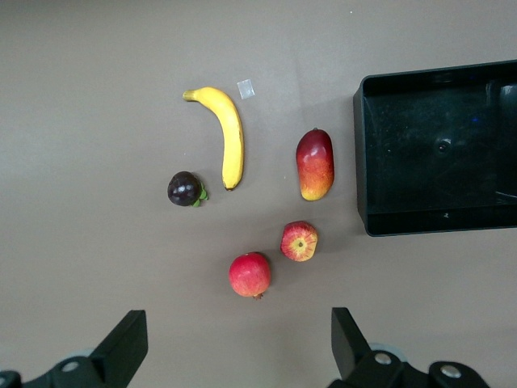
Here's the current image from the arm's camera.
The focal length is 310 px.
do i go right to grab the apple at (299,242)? yes
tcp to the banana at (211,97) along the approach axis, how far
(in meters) 0.389 m
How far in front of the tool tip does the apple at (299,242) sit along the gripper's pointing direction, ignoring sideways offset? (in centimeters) 37.1 cm
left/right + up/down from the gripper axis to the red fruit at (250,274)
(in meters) left: 0.008 m, then down: 0.107 m
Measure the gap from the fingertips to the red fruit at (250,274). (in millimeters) 396 mm
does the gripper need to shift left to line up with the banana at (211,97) yes
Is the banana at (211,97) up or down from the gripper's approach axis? up
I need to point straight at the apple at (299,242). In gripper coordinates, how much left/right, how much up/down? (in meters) right: 0.075 m, then down: 0.048 m
